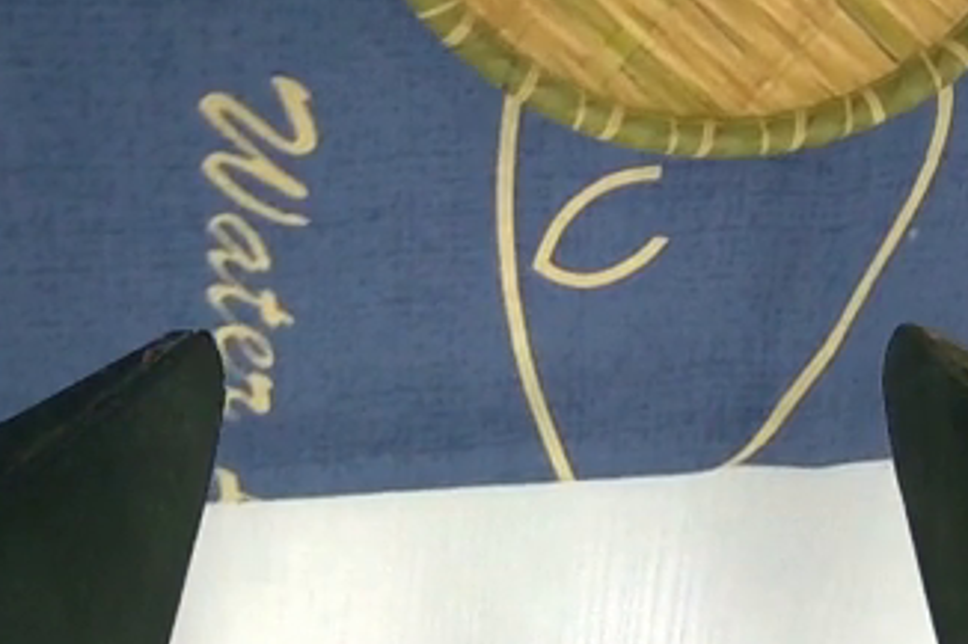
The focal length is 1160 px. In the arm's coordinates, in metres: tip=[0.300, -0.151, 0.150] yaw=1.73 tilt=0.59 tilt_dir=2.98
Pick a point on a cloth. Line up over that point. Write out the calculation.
Cloth: at (1, 60)
Where the gripper would land: (441, 124)
Offset right in the image ~ -0.094 m
Offset up in the image ~ 0.020 m
Image right, in the arm's axes = (cos(yaw), sin(yaw)) = (cos(1.73), sin(1.73)) = (-0.159, 0.987)
Image up, in the arm's axes = (-sin(yaw), cos(yaw)) = (-0.987, -0.159)
Move = offset right * image right + offset up * image up = -0.094 * (-0.159, 0.987) + 0.020 * (-0.987, -0.159) = (-0.005, -0.096) m
New position = tip + move = (0.300, -0.151) + (-0.005, -0.096) = (0.295, -0.247) m
Length of the move = sqrt((-0.005)**2 + (-0.096)**2) = 0.096 m
Lined up before the move (within 0.02 m)? 0.096 >= 0.02, so no
